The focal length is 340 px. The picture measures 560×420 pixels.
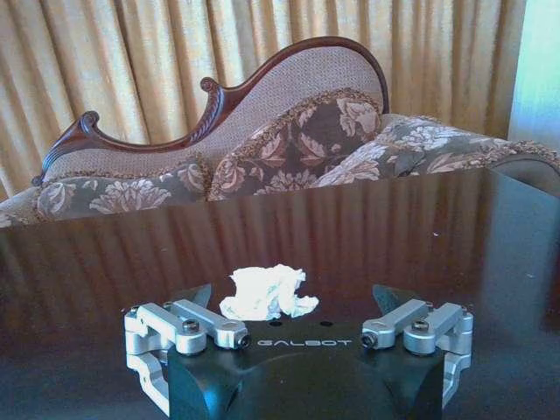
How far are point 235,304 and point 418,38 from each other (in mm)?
2291

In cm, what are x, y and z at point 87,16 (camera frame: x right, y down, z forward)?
(-103.3, -107.0, 185.3)

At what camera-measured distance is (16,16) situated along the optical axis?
5.987 ft

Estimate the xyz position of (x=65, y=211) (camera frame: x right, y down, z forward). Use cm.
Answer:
(-83.8, -0.3, 134.9)

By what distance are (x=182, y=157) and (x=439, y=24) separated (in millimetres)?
1681

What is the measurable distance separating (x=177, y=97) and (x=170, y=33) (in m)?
0.341

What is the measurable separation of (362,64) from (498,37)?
3.775ft

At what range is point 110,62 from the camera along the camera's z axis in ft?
6.347

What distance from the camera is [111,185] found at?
140.8 centimetres

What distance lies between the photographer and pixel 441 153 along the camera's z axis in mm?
965

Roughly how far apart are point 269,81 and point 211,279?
138.1 cm

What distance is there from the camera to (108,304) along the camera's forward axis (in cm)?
28.1

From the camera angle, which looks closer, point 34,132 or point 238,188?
point 238,188

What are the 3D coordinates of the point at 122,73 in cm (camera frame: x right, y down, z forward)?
(-87.7, -79.1, 193.5)

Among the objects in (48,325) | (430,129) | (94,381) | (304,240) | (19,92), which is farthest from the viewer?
(19,92)

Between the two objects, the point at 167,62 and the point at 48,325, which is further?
the point at 167,62

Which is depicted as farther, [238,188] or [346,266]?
[238,188]

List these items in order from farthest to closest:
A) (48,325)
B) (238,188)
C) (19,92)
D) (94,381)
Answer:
(19,92) > (238,188) > (48,325) > (94,381)

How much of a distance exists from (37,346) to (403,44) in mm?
2289

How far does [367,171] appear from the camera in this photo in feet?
3.485

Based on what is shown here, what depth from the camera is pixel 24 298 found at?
0.990ft

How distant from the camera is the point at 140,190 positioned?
1.413 m

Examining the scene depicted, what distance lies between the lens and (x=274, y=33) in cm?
196.4
